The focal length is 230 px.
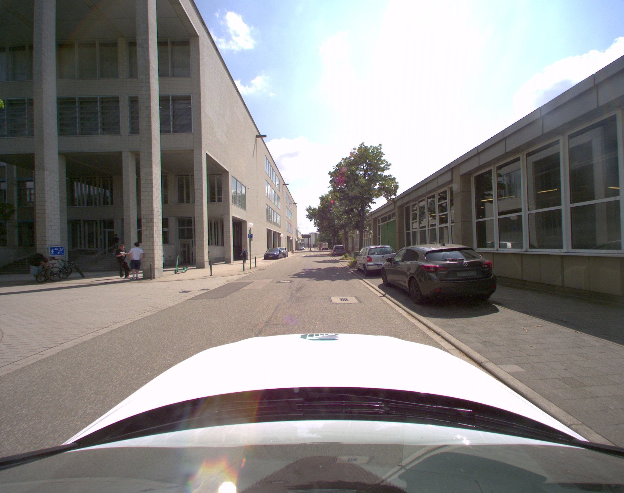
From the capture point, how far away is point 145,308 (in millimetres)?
6515

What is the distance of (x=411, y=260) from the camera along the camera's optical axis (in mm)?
6322

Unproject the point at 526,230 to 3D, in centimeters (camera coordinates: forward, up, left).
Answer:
(843, 52, -759)

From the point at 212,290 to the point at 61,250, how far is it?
376 inches

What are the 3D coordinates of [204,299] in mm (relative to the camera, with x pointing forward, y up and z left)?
(7567, -1722, 3636)

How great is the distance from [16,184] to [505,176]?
134 feet

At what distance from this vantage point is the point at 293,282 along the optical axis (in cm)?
1029

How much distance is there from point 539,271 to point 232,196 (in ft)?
76.7

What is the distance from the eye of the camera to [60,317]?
5769mm

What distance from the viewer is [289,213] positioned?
2970 inches

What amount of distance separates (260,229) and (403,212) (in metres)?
23.4

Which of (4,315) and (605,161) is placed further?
(605,161)

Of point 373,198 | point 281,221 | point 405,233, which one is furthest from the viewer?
point 281,221

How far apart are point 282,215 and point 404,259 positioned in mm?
54553

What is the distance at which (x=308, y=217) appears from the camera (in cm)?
7251

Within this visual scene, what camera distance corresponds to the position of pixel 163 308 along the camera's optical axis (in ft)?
21.4

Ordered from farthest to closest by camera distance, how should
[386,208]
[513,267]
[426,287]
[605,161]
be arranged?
[386,208]
[605,161]
[513,267]
[426,287]

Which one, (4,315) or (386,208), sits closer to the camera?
(4,315)

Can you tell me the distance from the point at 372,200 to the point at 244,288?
10.6 metres

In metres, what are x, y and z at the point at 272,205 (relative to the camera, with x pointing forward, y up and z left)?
(45.48, 7.66, 8.57)

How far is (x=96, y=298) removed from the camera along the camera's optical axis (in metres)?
7.78

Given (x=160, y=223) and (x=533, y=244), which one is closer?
(x=533, y=244)

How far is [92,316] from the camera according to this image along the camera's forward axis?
18.8 feet
